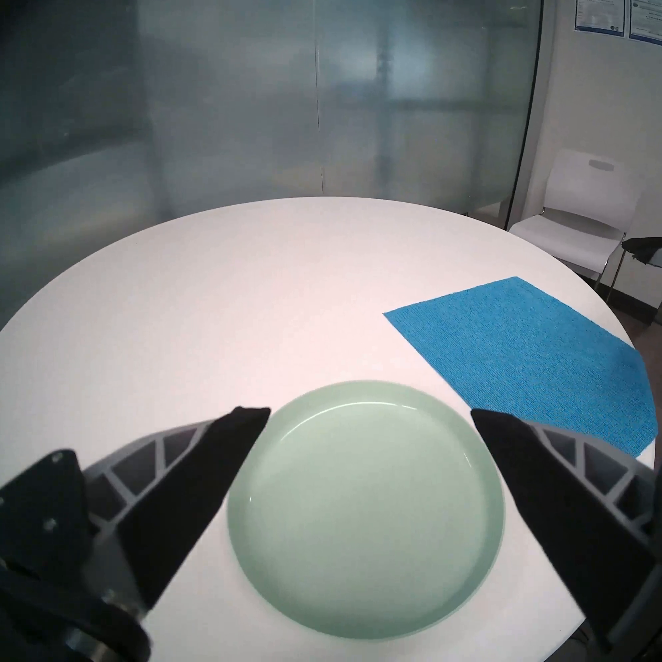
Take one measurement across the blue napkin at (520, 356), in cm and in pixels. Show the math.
True size ≈ 28.5 cm
Opposite edges: (422, 301), (656, 433)
Size in the image = √((656 − 422)² + (433 − 301)²) = 269 px
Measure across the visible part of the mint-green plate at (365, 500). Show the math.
True size ≈ 18.5 cm
Opposite edges: (303, 624), (435, 398)
Size in the image = √((435 − 303)² + (624 − 398)²) = 262 px
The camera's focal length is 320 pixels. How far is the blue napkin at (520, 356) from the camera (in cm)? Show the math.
Distance from the camera = focal length × true size / size in the image = 320 × 28.5 / 269 = 33.9 cm
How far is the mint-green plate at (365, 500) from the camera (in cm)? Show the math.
Distance from the camera = focal length × true size / size in the image = 320 × 18.5 / 262 = 22.6 cm
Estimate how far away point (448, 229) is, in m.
0.631
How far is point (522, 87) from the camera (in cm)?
143.0
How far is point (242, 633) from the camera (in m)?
0.150
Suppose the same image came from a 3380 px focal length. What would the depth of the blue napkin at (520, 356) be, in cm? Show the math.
Distance from the camera = focal length × true size / size in the image = 3380 × 28.5 / 269 = 358.1 cm
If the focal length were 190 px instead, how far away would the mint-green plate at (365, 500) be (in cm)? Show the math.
Distance from the camera = focal length × true size / size in the image = 190 × 18.5 / 262 = 13.4 cm
